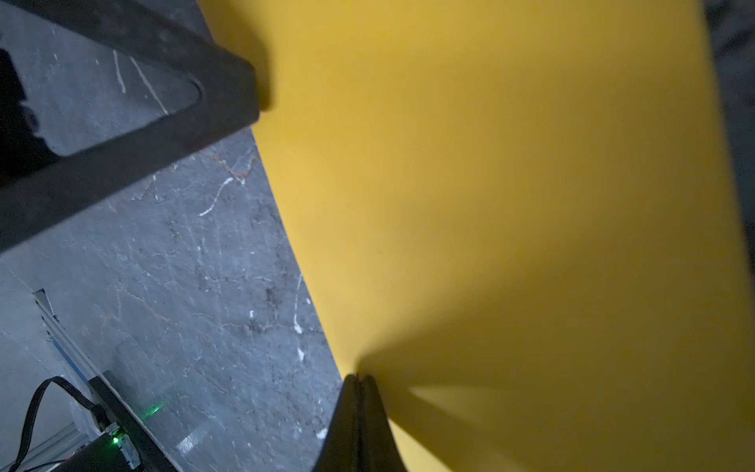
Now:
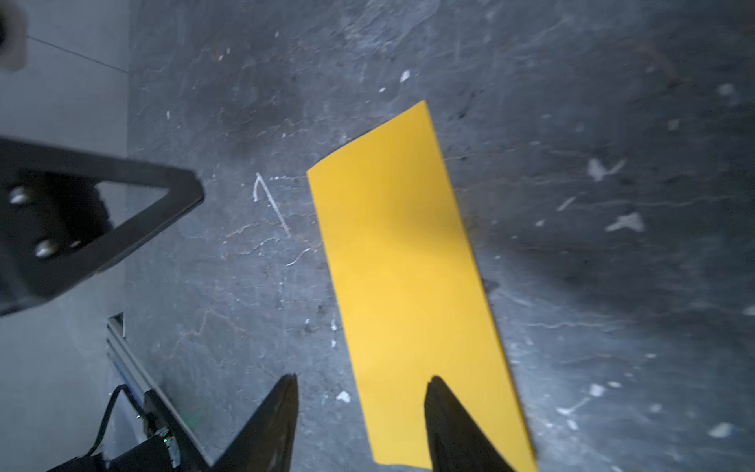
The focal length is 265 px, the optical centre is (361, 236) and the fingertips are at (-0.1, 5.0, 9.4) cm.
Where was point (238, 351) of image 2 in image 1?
[168, 348]
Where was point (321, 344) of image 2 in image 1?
[280, 353]
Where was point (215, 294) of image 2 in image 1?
[119, 266]
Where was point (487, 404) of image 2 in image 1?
out of view
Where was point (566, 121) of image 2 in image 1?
out of view
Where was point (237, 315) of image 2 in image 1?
[153, 297]
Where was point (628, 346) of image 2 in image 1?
out of view
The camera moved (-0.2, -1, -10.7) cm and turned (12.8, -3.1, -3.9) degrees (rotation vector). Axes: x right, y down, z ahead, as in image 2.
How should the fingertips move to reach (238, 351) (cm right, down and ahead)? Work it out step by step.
In image 1: (168, 348)
Lens distortion: small
Without the rotation = (168, 348) rotated by (-12.8, 3.1, 3.9) degrees = (158, 405)
Parallax in x = 158 - 238 = -80 px
Pixels from centre = 158 - 361 = -203 px
Depth = (focal length * move right - pixels from centre * move ahead) / parallax = (265 * (-0.2) - (-203) * (-10.7)) / (-80) = (-53 - 2172.1) / (-80) = -2225.1 / (-80) = 27.8 cm
Right of the camera ≈ -12.9 cm
Down from the camera ≈ 11.3 cm
From the fingertips = (right, down, depth) - fingertips = (-12.9, 11.3, 27.8) - (-0.1, 5.0, 9.4) = (-12.8, 6.3, 18.4) cm
Is that point where the fingertips would close? no
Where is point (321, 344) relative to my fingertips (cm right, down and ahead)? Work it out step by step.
In image 1: (280, 353)
Lens distortion: small
Without the rotation = (280, 353) rotated by (-12.8, 3.1, 3.9) degrees = (275, 424)
Parallax in y = 424 - 344 = 80 px
Pixels from centre = 424 - 236 = 188 px
Depth = (focal length * move down - pixels from centre * move ahead) / parallax = (265 * (-1) - 188 * (-10.7)) / 80 = (-265 - (-2011.6)) / 80 = 1746.6 / 80 = 21.8 cm
Right of the camera ≈ -3.3 cm
Down from the camera ≈ 8.3 cm
From the fingertips = (right, down, depth) - fingertips = (-3.3, 8.3, 21.8) - (-0.1, 5.0, 9.4) = (-3.2, 3.3, 12.4) cm
Is that point where the fingertips would close? no
